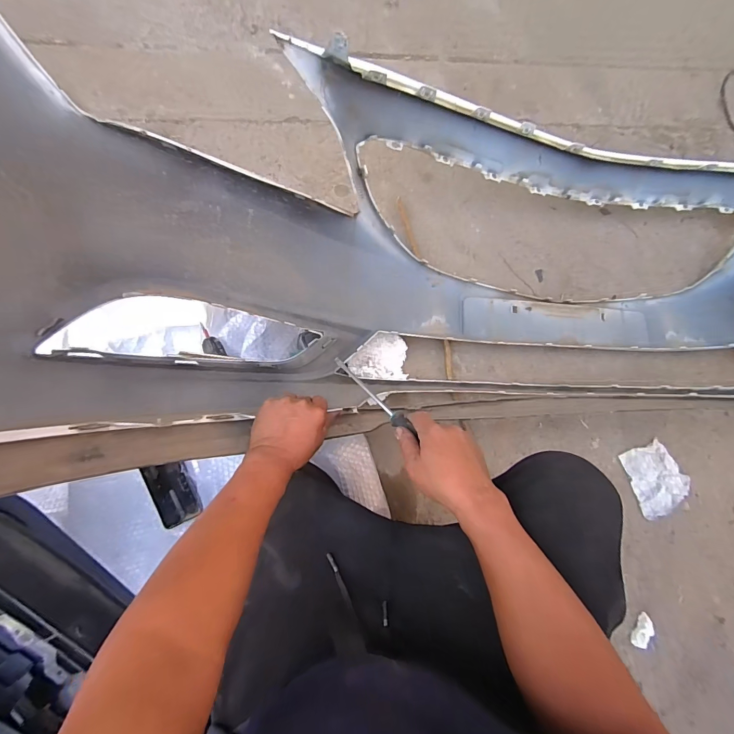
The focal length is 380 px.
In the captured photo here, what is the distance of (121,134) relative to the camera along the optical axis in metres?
0.498

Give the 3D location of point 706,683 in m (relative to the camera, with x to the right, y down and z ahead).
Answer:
(0.719, 0.670, 0.801)

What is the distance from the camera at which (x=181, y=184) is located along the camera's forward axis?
560 mm

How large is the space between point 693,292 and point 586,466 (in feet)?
2.294

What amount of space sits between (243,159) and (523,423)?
2.760 ft

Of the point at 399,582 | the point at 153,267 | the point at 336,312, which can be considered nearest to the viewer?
the point at 399,582

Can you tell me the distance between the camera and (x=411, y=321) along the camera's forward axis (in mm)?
788

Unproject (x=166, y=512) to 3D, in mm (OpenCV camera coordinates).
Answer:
(-370, 270, 726)

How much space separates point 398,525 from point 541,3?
1.293m

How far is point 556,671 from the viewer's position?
349 millimetres

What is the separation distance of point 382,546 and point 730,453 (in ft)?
2.934

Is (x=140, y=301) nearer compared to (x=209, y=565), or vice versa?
(x=209, y=565)

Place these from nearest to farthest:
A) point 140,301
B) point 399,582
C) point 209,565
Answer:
point 209,565, point 399,582, point 140,301

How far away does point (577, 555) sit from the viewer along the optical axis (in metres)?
0.410

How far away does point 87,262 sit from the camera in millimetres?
486

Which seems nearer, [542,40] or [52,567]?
[52,567]

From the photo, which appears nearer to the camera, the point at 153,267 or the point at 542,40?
the point at 153,267

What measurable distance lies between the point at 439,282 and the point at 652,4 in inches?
41.13

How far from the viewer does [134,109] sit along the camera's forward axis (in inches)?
32.52

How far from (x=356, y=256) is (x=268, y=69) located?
52.3cm

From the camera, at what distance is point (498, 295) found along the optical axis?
834 millimetres

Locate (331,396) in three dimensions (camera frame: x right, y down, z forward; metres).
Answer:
(-0.064, 0.054, 0.715)

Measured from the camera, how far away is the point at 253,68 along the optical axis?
0.858 metres
